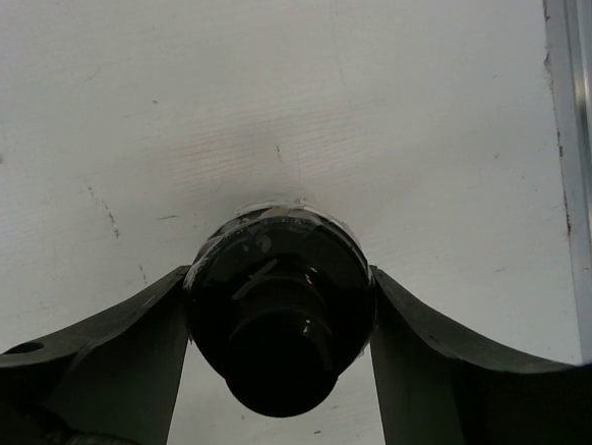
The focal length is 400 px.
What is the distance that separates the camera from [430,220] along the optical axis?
0.820 feet

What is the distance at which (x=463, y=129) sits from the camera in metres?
0.24

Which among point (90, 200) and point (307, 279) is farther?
point (90, 200)

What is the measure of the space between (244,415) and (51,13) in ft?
0.87

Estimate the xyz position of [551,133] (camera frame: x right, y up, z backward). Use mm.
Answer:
(161, 56, -248)

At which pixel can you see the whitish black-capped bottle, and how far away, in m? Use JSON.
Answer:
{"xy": [278, 307], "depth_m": 0.099}

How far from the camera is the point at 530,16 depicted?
23.6cm

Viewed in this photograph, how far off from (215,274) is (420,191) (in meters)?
0.17

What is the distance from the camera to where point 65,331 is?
3.40 inches

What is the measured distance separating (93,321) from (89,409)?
0.03 m

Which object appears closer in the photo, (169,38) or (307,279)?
(307,279)

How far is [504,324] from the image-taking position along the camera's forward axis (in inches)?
10.43

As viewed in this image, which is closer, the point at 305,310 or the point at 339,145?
the point at 305,310

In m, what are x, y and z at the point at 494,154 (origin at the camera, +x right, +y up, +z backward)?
(0.124, 0.042, -0.247)

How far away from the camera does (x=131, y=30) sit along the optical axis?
220 millimetres

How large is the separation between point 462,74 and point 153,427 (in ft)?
0.79

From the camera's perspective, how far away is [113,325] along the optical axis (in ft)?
0.29

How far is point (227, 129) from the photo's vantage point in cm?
23.2
